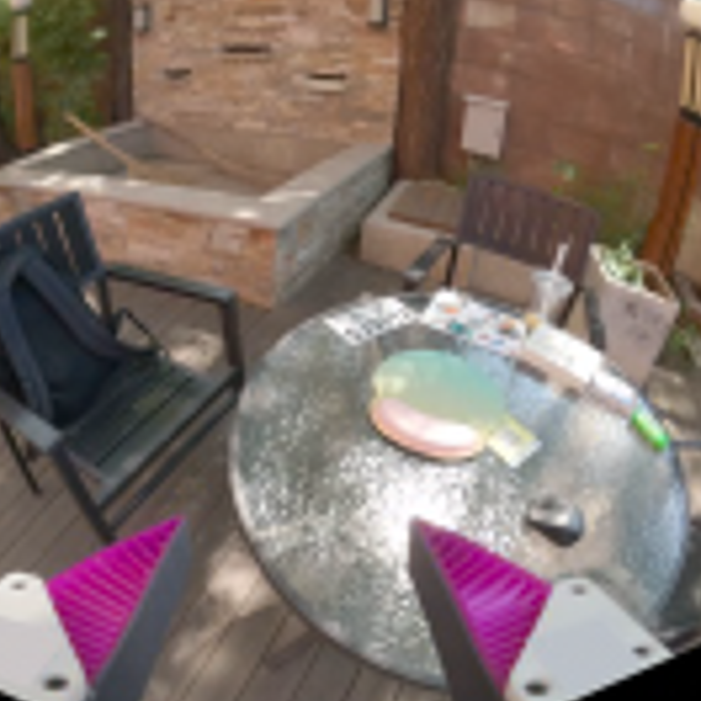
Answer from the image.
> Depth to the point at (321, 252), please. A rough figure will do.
2.5 m
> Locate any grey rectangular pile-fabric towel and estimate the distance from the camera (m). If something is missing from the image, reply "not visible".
not visible
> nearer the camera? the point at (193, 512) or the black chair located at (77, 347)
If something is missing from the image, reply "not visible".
the black chair located at (77, 347)
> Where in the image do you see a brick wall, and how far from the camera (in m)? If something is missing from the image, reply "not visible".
(501, 55), 2.8 m
